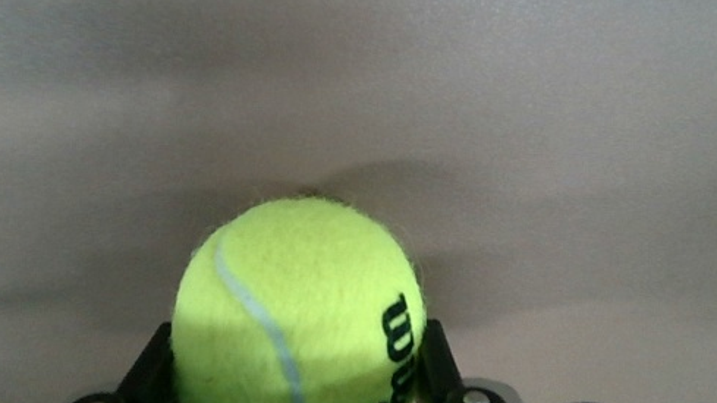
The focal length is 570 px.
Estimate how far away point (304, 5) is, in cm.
15.8
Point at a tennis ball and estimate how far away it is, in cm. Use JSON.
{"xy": [299, 320], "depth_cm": 11.8}
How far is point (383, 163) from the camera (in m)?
0.17
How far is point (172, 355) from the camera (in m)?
0.14
